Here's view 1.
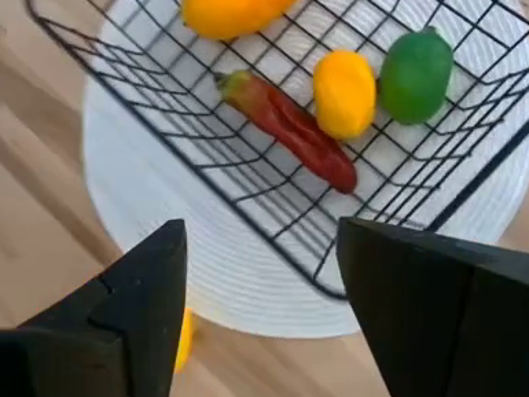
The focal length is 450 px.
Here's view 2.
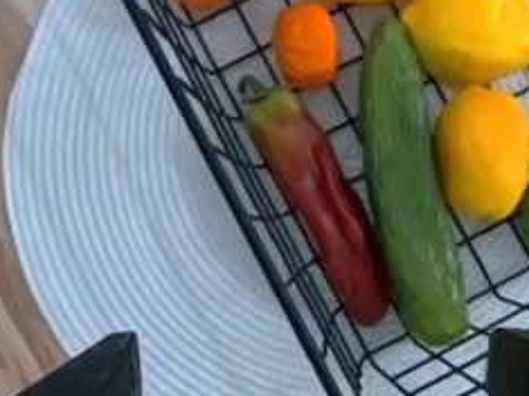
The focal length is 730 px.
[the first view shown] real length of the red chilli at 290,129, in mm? 129mm
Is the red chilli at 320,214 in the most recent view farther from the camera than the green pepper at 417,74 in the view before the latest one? Yes
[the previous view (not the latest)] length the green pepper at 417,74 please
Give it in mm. 72mm
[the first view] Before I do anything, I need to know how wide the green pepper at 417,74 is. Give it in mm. 46mm
